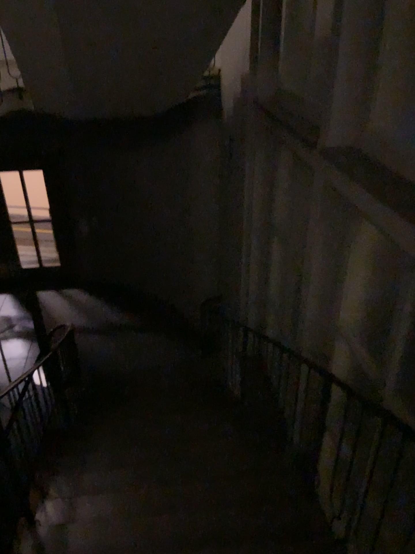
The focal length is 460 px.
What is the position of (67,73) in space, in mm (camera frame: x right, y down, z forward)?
(-1033, -1459, 3424)

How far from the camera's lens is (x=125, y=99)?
13.6 ft

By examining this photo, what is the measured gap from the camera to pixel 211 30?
124 inches

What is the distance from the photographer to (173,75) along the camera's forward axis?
3.73 m

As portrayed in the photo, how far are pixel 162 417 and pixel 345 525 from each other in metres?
2.22

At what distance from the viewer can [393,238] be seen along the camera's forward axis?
6.54 feet

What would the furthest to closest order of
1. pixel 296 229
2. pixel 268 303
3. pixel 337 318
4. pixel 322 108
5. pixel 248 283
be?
pixel 248 283 > pixel 268 303 > pixel 296 229 > pixel 337 318 > pixel 322 108

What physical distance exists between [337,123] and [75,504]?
267cm

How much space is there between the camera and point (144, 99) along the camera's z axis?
4.19 m

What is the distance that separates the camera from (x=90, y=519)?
2586 mm

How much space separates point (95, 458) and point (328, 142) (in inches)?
107

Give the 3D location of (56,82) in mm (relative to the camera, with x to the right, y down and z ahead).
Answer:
(-1170, -1466, 3598)

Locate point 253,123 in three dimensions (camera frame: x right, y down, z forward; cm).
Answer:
(42, -134, 422)

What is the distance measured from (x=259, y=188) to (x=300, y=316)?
4.39 feet

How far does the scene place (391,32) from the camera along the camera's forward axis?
7.48 ft

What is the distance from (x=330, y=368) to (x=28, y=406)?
6.46 feet

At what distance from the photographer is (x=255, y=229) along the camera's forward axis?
4.65 meters

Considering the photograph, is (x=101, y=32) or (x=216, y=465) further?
(x=216, y=465)

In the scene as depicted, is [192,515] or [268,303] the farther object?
[268,303]

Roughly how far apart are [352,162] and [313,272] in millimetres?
831

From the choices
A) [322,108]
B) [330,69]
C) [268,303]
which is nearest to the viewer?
[330,69]

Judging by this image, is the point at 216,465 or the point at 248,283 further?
the point at 248,283

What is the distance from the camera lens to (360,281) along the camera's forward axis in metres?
2.89
